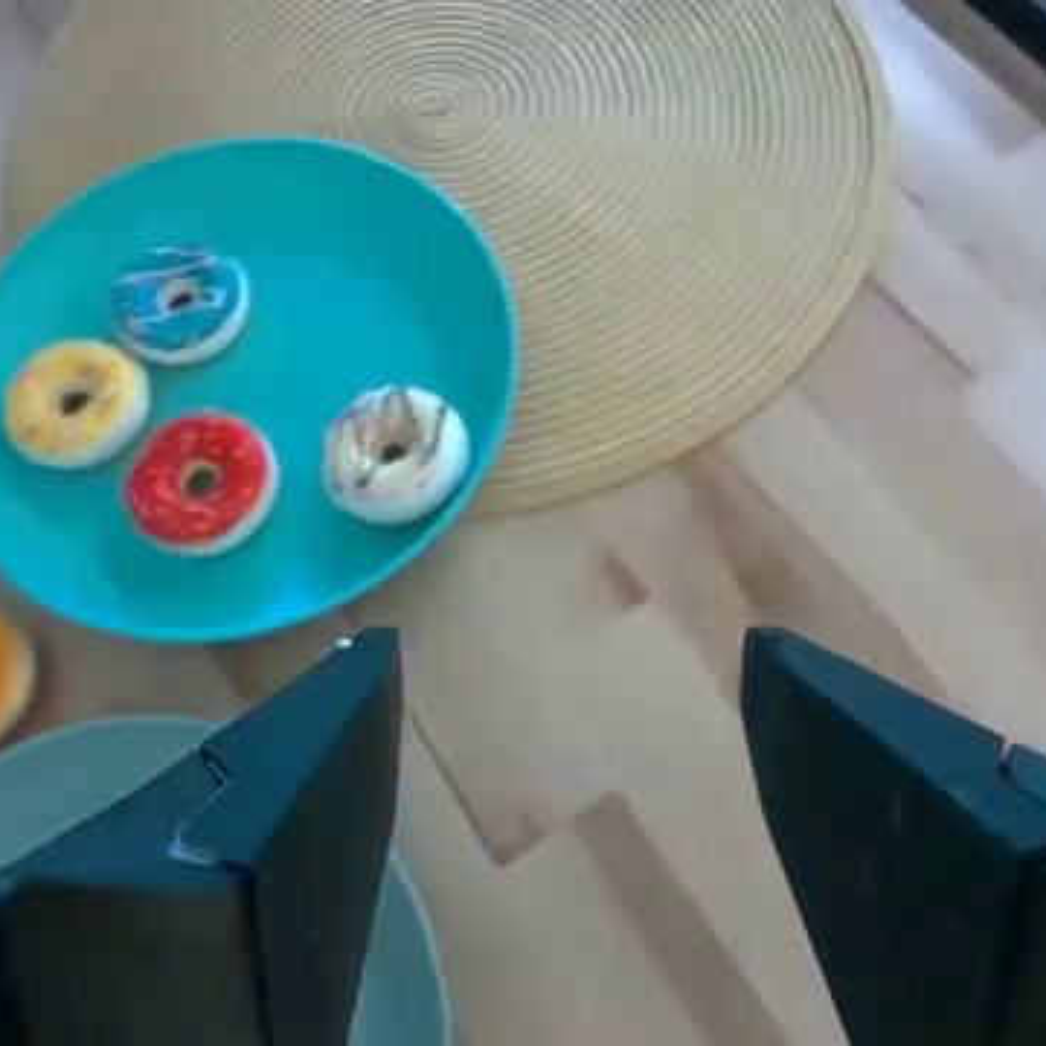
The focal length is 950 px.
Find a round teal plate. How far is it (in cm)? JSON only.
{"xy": [361, 248], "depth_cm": 36.1}
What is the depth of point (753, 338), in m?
0.35
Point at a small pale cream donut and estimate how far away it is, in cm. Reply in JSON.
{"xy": [399, 448], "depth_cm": 30.8}
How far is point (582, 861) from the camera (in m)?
0.28
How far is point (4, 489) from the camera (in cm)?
32.5
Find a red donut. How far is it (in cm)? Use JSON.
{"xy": [204, 475], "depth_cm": 31.9}
